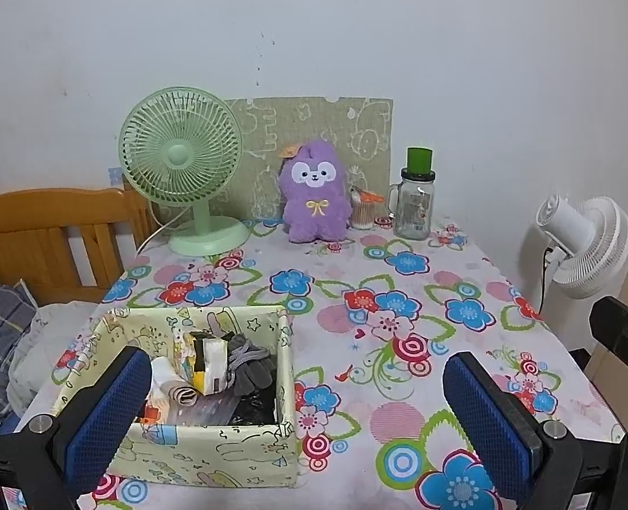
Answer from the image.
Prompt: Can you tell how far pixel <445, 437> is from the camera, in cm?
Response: 30.8 cm or so.

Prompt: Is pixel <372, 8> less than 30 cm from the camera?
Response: no

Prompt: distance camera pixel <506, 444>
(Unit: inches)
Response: It's roughly 2.6 in from the lens.

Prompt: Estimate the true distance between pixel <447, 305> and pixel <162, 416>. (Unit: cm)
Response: Estimated: 42.6 cm.

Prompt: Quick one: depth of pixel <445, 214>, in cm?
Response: About 87.7 cm.

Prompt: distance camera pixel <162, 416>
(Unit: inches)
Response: About 10.7 in from the camera.

